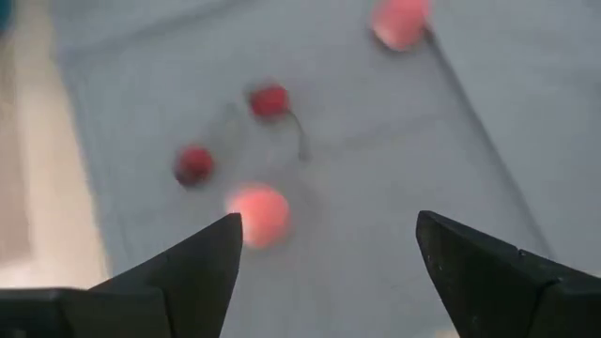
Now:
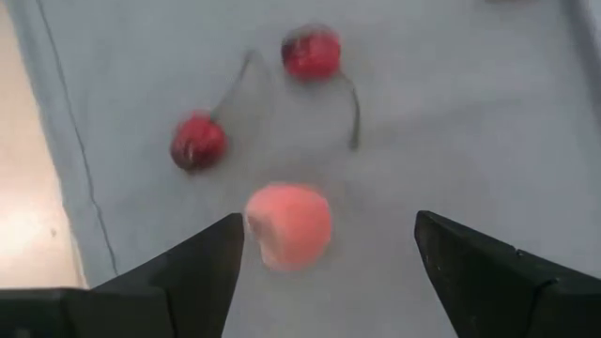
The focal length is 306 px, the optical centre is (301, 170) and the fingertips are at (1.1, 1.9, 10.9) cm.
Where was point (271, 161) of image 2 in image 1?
[246, 175]
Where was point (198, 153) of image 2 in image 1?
[193, 170]
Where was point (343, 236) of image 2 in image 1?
[301, 226]
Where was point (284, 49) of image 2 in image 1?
[248, 98]
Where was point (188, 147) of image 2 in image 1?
[186, 167]
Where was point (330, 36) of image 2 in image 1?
[278, 87]
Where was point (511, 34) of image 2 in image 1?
[404, 77]
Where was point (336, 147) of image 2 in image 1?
[292, 162]
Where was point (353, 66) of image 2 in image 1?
[300, 107]
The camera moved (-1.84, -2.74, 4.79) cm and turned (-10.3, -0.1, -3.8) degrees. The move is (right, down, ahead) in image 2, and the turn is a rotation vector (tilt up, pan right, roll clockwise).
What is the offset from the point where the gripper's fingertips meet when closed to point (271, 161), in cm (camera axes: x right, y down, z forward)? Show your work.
Match in image 1: (246, 175)
Lens distortion: small
Corrected for the turn = (246, 175) rotated by (10.3, 0.1, 3.8) degrees = (247, 116)
Parallax in y = 116 - 161 = -45 px
Pixels from centre = 116 - 170 = -54 px
Depth = (focal length × move down - pixels from centre × move ahead) / parallax = (306 × (-2.74) - (-54) × 4.79) / (-45) = (-838.44 - (-258.66)) / (-45) = -579.78 / (-45) = 12.9 cm
Right of the camera = (x - centre x) × depth / focal length = (271 - 301) × 12.9 / 306 = -1.3 cm
Down from the camera = (y - centre y) × depth / focal length = (161 - 170) × 12.9 / 306 = -0.4 cm
Offset = (right, down, depth) - fingertips = (-1.3, -0.4, 12.9) - (1.1, 1.9, 10.9) = (-2.4, -2.3, 2.0) cm
Is that point where the fingertips would close? no
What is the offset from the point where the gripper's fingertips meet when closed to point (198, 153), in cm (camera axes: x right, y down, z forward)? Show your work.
Match in image 1: (193, 170)
Lens distortion: small
Corrected for the turn = (193, 170) rotated by (10.3, 0.1, 3.8) degrees = (194, 107)
Parallax in y = 107 - 153 = -46 px
Pixels from centre = 107 - 170 = -63 px
Depth = (focal length × move down - pixels from centre × move ahead) / parallax = (306 × (-2.74) - (-63) × 4.79) / (-46) = (-838.44 - (-301.77)) / (-46) = -536.67 / (-46) = 11.7 cm
Right of the camera = (x - centre x) × depth / focal length = (198 - 301) × 11.7 / 306 = -3.9 cm
Down from the camera = (y - centre y) × depth / focal length = (153 - 170) × 11.7 / 306 = -0.6 cm
Offset = (right, down, depth) - fingertips = (-3.9, -0.6, 11.7) - (1.1, 1.9, 10.9) = (-5.0, -2.5, 0.8) cm
Is that point where the fingertips would close? no
